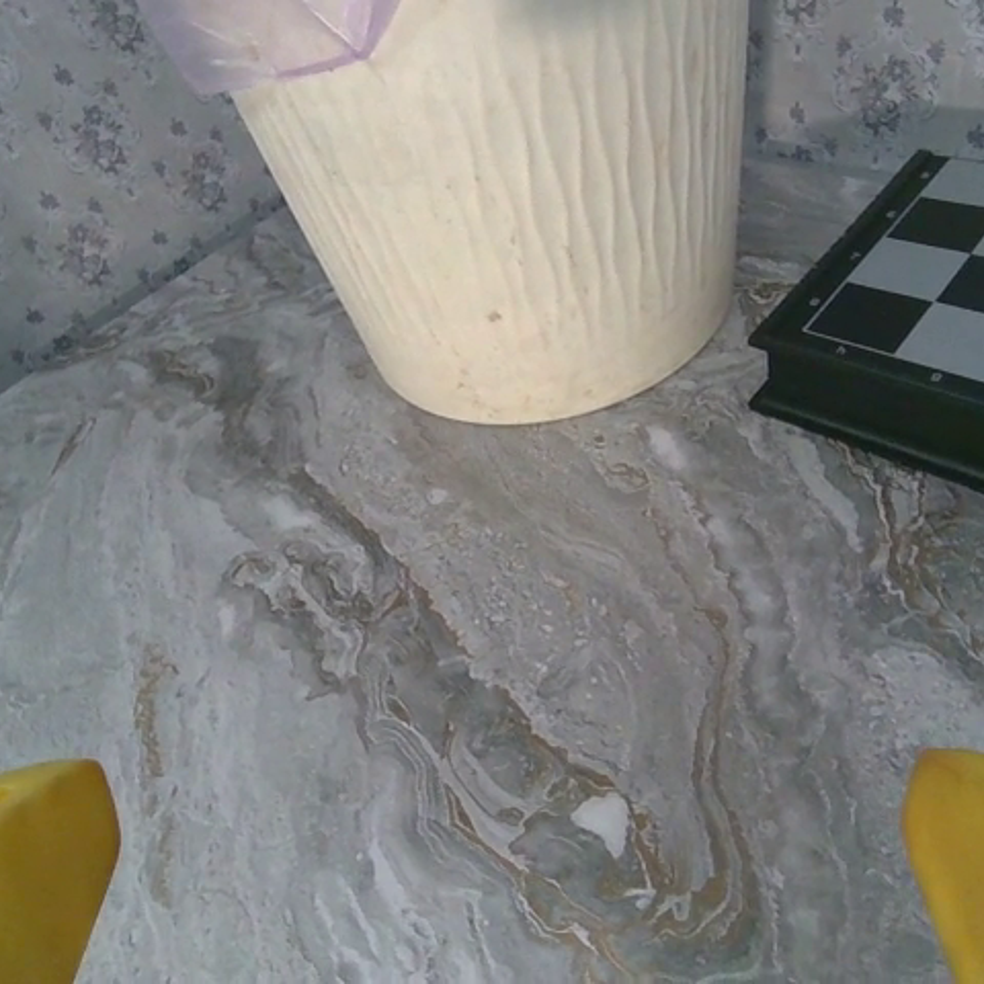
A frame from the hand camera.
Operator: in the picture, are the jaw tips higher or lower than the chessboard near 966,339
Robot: lower
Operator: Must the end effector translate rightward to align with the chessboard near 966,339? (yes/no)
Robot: yes
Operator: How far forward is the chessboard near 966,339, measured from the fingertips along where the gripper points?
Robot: about 25.7 centimeters
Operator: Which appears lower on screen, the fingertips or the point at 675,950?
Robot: the point at 675,950
